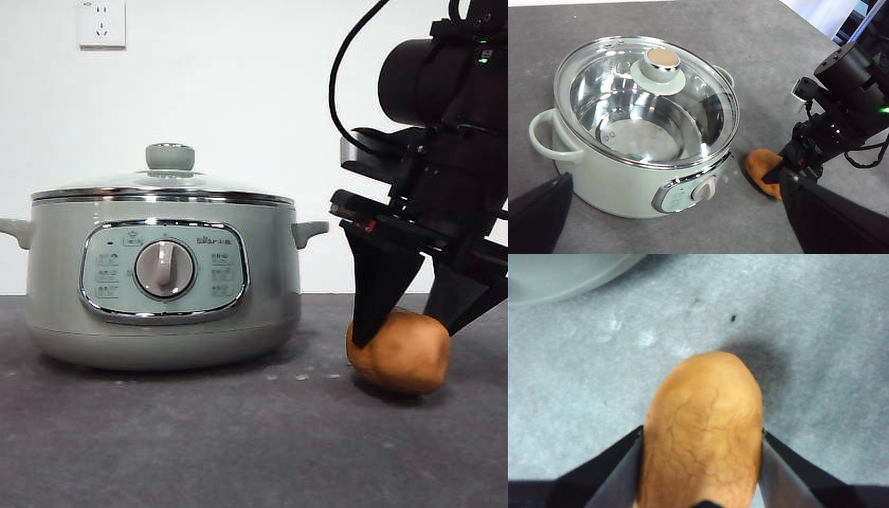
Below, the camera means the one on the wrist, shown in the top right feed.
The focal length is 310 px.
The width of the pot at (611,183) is nine inches.
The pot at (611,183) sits fourteen inches from the camera.
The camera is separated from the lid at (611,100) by nineteen inches.
